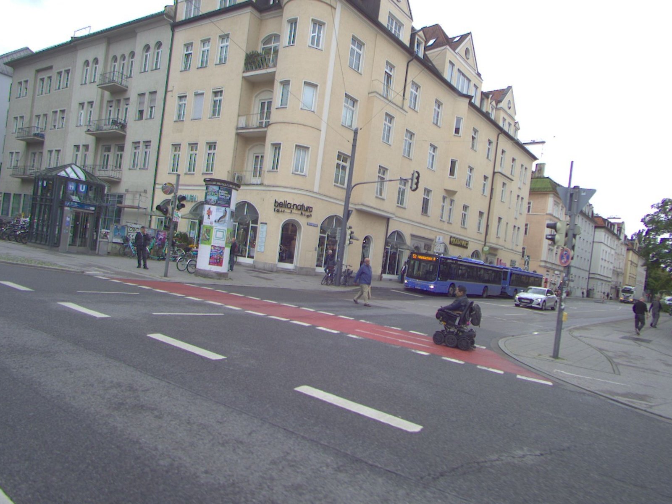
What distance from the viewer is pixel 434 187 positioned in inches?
1452

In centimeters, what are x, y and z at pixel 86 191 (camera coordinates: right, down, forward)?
(-1237, -289, 2107)

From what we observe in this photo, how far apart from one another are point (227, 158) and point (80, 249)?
1134 centimetres

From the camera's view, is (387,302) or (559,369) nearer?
(559,369)

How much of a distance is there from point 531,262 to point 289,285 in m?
53.1

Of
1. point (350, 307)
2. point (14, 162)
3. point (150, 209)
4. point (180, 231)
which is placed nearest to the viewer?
point (350, 307)

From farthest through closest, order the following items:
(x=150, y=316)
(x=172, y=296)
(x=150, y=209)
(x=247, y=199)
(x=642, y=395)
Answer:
1. (x=150, y=209)
2. (x=247, y=199)
3. (x=172, y=296)
4. (x=150, y=316)
5. (x=642, y=395)

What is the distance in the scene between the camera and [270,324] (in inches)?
350

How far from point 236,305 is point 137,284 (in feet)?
12.4

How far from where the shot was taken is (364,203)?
2909cm

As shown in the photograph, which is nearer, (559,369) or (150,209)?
(559,369)

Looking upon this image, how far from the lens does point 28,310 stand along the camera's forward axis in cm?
715

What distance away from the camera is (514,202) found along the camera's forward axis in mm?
50676

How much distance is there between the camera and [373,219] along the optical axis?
30.9 metres

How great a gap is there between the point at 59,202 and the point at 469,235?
35.2 meters

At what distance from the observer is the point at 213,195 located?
18184mm

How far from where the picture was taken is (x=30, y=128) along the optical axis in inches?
1836

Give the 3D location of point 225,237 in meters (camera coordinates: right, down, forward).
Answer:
(-4.82, -0.62, 18.32)

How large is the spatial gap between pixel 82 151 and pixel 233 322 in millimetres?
39703

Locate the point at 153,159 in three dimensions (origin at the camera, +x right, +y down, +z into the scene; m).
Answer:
(-14.64, -7.11, 33.92)

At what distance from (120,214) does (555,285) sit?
63.9m

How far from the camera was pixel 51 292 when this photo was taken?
9.36 meters

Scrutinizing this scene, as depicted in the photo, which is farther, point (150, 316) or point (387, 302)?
point (387, 302)
